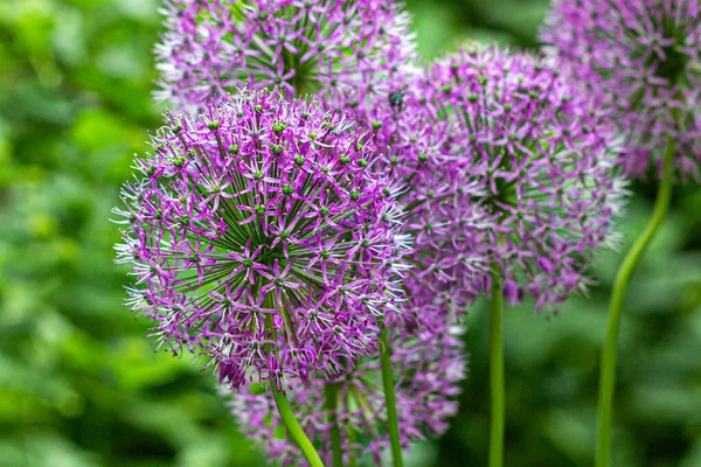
The span of the purple allium globe seen at (x=262, y=238) from edge to edge is 10.0 cm.
